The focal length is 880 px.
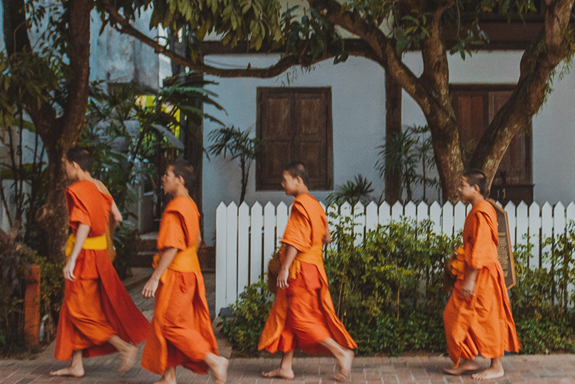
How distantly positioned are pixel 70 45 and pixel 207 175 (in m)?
5.84

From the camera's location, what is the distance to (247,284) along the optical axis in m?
8.02

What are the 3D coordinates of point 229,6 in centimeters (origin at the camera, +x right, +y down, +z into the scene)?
(-50, -165, 778)

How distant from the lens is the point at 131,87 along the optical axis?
12.5 meters

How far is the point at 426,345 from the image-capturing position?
24.6 ft

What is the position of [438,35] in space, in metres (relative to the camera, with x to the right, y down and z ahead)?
(1.44, -1.49, 8.16)

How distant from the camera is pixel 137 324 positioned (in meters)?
6.94

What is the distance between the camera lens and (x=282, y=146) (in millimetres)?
14152

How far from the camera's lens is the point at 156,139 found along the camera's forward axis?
13.8m

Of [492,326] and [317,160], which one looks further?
[317,160]

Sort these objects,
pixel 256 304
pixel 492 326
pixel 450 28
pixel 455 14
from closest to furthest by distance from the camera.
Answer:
pixel 492 326
pixel 256 304
pixel 455 14
pixel 450 28

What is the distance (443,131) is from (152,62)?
40.6ft

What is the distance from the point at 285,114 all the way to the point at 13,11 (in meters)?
5.57

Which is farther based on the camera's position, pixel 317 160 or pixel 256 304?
pixel 317 160

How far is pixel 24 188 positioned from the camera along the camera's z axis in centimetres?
1180

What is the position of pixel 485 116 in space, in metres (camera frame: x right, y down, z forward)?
(3.20, -1.22, 13.79)

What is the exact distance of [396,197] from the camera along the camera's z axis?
13346 mm

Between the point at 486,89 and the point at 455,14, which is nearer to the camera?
the point at 455,14

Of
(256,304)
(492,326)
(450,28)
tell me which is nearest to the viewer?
(492,326)

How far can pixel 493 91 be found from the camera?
1374 cm

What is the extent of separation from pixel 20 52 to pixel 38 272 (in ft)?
6.99

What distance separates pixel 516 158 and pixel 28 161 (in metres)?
7.44

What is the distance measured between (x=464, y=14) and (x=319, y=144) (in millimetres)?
3372
